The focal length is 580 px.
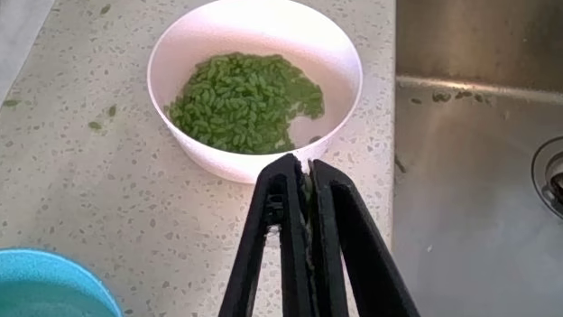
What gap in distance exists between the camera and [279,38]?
0.345 metres

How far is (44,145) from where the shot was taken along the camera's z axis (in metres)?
0.331

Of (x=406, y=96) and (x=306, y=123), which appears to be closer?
(x=306, y=123)

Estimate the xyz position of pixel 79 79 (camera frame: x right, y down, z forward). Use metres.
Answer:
(-0.124, -0.048, 0.357)

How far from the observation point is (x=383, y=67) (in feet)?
1.195

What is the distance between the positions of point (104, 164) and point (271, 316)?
12.7cm

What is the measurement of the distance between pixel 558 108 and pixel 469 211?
0.474 feet

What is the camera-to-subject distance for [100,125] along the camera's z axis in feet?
1.114

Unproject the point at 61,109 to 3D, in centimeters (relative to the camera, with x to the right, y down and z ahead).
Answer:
(-13.2, -2.9, 34.5)

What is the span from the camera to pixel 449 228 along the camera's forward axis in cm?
47.1

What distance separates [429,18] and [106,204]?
0.326 m

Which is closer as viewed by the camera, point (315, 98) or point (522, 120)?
point (315, 98)

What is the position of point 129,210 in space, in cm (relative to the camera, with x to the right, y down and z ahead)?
(-8.3, 2.9, 31.4)

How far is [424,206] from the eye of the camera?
0.482 m

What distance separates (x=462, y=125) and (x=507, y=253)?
4.91 inches

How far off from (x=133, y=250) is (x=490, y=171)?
0.327m

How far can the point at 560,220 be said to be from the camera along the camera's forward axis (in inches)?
18.90

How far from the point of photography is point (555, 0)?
19.07 inches

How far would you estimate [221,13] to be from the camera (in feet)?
1.097

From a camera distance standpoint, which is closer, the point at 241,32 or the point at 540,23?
the point at 241,32

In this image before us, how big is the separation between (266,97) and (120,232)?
0.113 meters
